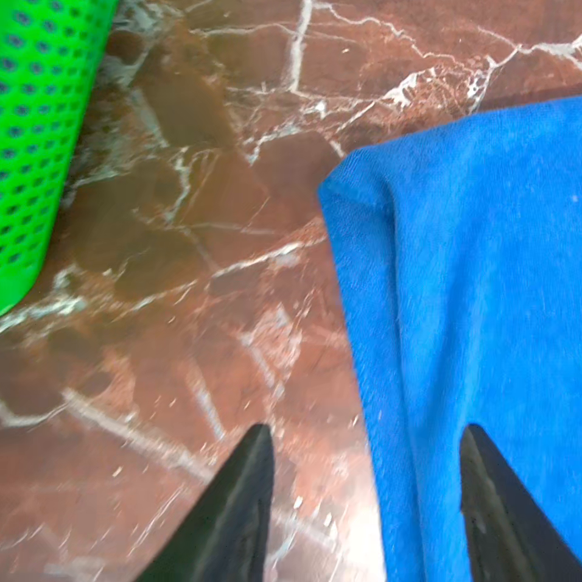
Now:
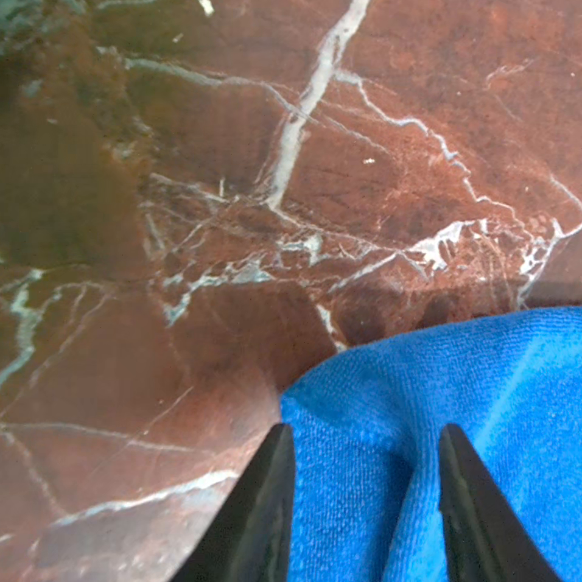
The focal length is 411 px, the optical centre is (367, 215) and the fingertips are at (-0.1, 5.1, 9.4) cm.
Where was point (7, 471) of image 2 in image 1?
[188, 249]
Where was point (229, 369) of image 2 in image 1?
[287, 186]
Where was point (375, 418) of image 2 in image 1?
[370, 197]
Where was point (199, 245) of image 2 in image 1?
[258, 119]
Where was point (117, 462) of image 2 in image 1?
[239, 241]
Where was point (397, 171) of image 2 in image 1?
[364, 52]
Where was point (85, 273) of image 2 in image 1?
[206, 145]
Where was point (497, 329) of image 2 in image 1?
[441, 131]
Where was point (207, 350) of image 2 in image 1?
[274, 177]
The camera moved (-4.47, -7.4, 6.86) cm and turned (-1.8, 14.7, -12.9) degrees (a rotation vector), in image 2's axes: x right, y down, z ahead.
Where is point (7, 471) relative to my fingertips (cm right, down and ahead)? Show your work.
Same point in image 1: (188, 249)
Lens distortion: small
Without the rotation = (188, 249) rotated by (1.8, -14.7, 12.9) degrees = (42, 180)
Disparity in y = 180 - 471 = -291 px
Pixels from centre = 180 - 215 = -35 px
Depth = (focal length * move down - pixels from centre * move ahead) / disparity = (411 * (-7.4) - (-35) * 6.86) / (-291) = (-3041.4 - (-240.1)) / (-291) = -2801.3 / (-291) = 9.6 cm
Right of the camera: about -8.5 cm
Down from the camera: about 5.6 cm
From the fingertips = (right, down, depth) - fingertips = (-8.5, 5.6, 9.6) - (-0.1, 5.1, 9.4) = (-8.4, 0.5, 0.2) cm
Between the fingers? no
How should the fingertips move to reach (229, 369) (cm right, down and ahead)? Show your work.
Same point in image 1: (287, 186)
Lens distortion: small
Without the rotation = (287, 186) rotated by (1.8, -14.7, 12.9) degrees = (181, 139)
Disparity in y = 139 - 369 = -230 px
Pixels from centre = 139 - 215 = -76 px
Depth = (focal length * move down - pixels from centre * move ahead) / disparity = (411 * (-7.4) - (-76) * 6.86) / (-230) = (-3041.4 - (-521.36)) / (-230) = -2520.04 / (-230) = 11.0 cm
Right of the camera: about -3.7 cm
Down from the camera: about 3.9 cm
From the fingertips = (right, down, depth) - fingertips = (-3.7, 3.9, 11.0) - (-0.1, 5.1, 9.4) = (-3.6, -1.2, 1.6) cm
Between the fingers? no
